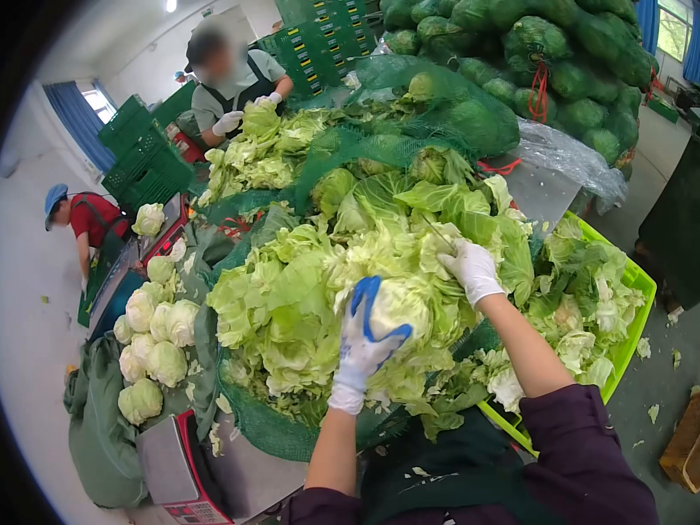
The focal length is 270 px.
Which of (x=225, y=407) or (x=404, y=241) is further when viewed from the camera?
(x=225, y=407)

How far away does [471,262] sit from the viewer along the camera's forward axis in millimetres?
413

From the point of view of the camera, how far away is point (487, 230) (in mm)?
457

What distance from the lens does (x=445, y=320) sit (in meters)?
0.40

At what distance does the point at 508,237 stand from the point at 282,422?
1.960ft

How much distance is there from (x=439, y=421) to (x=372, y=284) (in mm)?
336

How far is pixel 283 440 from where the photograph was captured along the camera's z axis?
1.364 feet

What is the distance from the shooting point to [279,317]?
0.51m

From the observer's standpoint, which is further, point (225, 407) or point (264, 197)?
point (264, 197)

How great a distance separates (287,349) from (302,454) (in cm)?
22.2

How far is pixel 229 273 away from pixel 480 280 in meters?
0.52

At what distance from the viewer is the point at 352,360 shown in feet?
1.25

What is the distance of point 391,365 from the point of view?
0.48 metres

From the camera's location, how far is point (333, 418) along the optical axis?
0.34m

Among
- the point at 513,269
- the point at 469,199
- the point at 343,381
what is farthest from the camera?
the point at 469,199

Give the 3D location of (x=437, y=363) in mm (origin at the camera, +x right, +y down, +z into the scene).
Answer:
(161, 190, 460)

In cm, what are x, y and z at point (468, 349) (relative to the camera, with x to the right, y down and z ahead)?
(29.2, 22.0, 60.1)

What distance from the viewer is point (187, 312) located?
0.62 m

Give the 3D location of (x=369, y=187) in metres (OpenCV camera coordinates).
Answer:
(0.043, -0.173, 0.607)

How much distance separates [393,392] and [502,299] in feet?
0.82

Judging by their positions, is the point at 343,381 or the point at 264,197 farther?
the point at 264,197

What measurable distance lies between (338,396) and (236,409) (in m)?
0.25

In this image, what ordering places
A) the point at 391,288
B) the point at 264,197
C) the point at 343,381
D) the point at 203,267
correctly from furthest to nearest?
the point at 264,197
the point at 203,267
the point at 391,288
the point at 343,381
